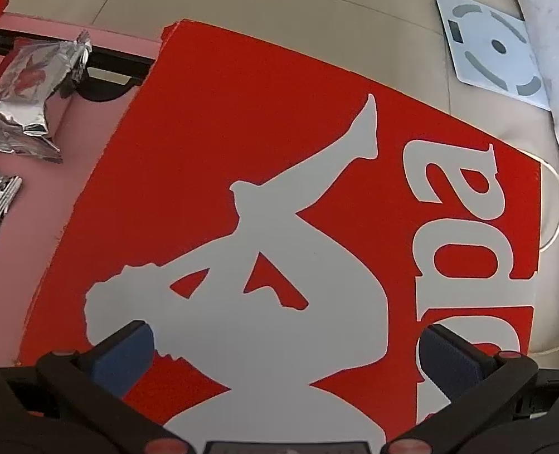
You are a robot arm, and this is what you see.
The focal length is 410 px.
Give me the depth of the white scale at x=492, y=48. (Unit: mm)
Depth: 690mm.

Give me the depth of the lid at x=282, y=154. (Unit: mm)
Depth: 199mm.

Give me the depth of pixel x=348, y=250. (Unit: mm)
Depth: 189mm.

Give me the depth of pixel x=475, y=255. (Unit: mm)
Depth: 199mm.

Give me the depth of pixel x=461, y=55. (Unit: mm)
Depth: 664mm.

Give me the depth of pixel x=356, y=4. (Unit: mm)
Depth: 670mm.

